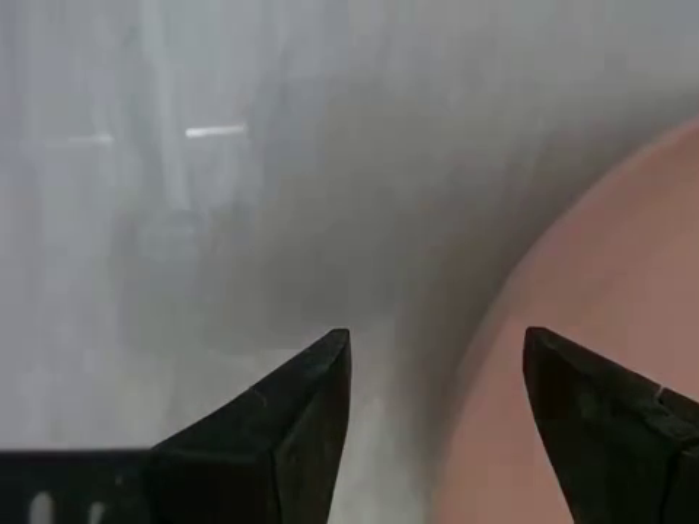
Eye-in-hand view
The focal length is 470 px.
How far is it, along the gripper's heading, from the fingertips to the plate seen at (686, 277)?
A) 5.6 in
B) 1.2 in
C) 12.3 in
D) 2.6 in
B
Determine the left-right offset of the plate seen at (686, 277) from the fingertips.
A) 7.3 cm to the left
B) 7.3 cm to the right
B
